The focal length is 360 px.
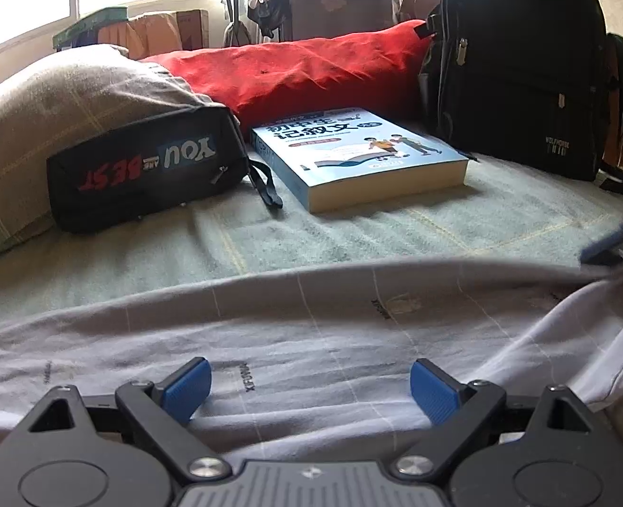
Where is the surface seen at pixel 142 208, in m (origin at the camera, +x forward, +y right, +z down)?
(0.312, -0.162, -0.045)

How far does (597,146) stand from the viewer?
41.9cm

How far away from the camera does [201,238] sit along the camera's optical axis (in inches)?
10.68

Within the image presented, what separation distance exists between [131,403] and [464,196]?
33.2 centimetres

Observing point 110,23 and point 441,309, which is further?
point 110,23

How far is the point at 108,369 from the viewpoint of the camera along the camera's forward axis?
0.16 m

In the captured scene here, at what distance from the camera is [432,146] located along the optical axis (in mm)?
385

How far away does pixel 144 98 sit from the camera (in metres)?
0.34

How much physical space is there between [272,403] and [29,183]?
0.34 m

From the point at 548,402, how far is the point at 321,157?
0.33 meters

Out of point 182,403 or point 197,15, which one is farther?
point 197,15

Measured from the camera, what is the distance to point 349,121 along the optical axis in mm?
488

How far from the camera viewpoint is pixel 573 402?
7.0cm

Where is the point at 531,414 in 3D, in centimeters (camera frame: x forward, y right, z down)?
(7.5, 6.0, 4.2)

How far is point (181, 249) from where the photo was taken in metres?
0.26

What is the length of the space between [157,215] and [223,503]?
309 millimetres

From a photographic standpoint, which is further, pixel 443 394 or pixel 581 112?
pixel 581 112

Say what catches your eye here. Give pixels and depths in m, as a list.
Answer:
- black pouch [144,173]: 0.313 m
- thick blue-and-white book [357,159]: 0.350 m
- light grey garment [325,310]: 0.194 m
- beige pillow [45,116]: 0.296 m
- black backpack [519,63]: 0.412 m
- red pillow [306,70]: 0.576 m
